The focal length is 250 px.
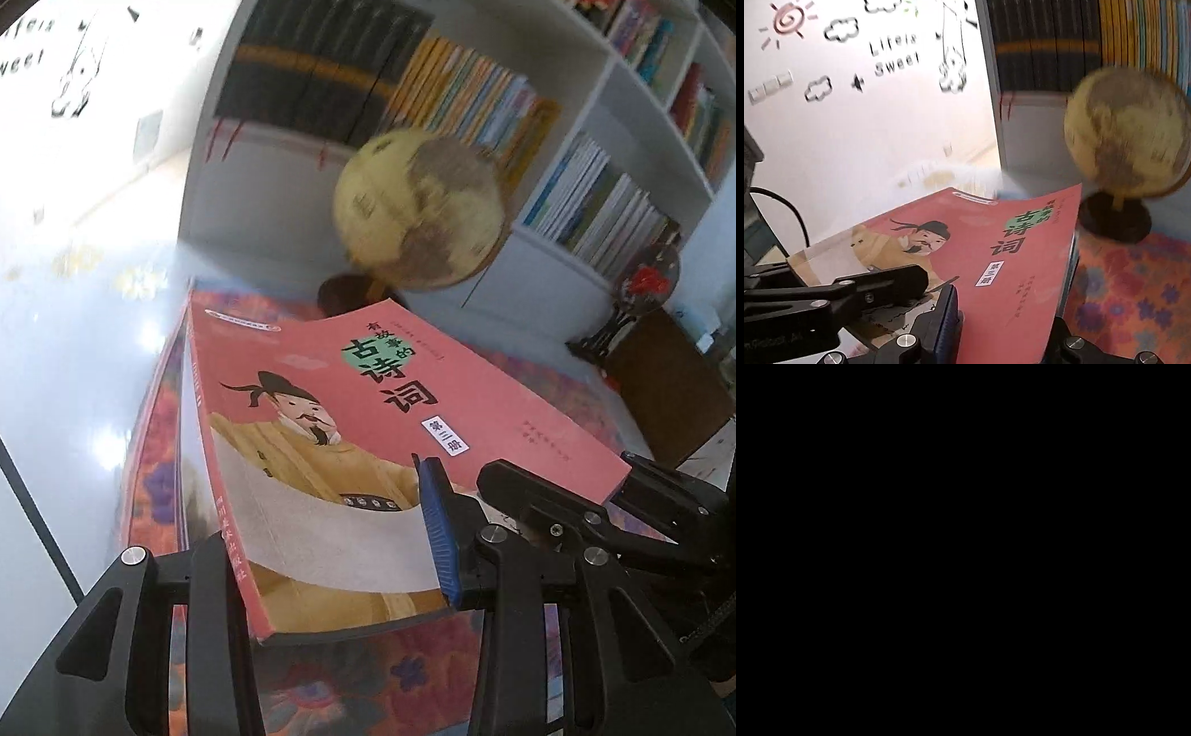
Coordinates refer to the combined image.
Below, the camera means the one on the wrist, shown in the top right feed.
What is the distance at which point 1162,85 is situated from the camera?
0.220m

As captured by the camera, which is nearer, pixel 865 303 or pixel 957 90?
pixel 865 303

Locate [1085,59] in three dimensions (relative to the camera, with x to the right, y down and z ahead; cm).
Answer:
(21.0, -24.1, 38.7)

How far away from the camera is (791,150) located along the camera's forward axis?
42.45 inches

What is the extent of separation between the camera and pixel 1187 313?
18.3cm

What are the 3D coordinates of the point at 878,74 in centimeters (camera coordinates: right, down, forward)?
(-58.0, -72.3, 144.7)

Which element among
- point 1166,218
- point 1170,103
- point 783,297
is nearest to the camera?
point 783,297

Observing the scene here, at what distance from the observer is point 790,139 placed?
1063mm

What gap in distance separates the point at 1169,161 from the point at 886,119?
1.601 m

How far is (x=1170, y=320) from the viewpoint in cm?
18.7

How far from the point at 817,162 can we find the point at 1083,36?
1.347 meters

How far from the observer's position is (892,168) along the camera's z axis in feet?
5.502

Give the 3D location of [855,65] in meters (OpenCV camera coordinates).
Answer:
(-0.687, -0.740, 1.292)

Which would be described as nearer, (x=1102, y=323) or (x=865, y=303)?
(x=865, y=303)

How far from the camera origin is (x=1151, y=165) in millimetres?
231

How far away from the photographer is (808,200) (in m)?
1.191

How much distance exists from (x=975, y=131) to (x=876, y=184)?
1.207 metres

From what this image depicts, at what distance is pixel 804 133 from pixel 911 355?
55.77 inches

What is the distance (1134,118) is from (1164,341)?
10.19 inches

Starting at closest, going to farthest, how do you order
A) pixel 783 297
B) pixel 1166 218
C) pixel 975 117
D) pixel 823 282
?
1. pixel 783 297
2. pixel 823 282
3. pixel 1166 218
4. pixel 975 117

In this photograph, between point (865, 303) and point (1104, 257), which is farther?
point (1104, 257)

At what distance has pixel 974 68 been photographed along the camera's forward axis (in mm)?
2221

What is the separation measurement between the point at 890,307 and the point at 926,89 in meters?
1.887
